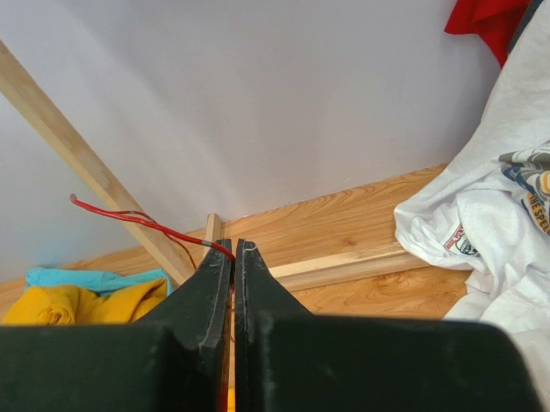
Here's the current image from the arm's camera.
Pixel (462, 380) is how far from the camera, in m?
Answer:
~0.033 m.
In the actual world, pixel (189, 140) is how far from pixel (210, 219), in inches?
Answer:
~5.4 in.
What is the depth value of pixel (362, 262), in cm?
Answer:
~46.5 cm.
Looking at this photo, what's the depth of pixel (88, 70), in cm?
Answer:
~43.1 cm.
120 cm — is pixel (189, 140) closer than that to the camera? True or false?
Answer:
True.
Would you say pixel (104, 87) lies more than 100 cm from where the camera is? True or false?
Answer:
False.
